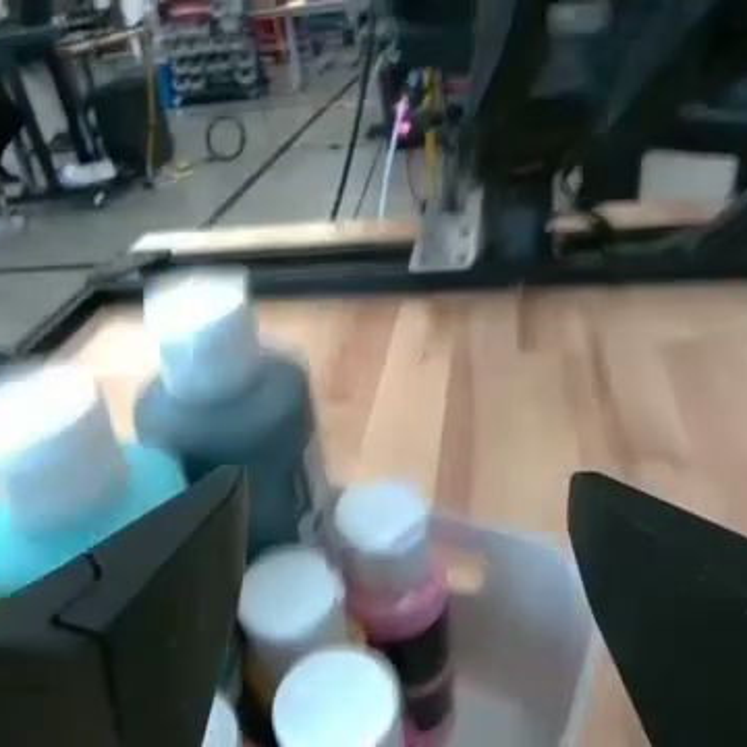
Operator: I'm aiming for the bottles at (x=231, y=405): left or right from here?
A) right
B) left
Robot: B
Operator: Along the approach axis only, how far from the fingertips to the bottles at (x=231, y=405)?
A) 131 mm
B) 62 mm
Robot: B
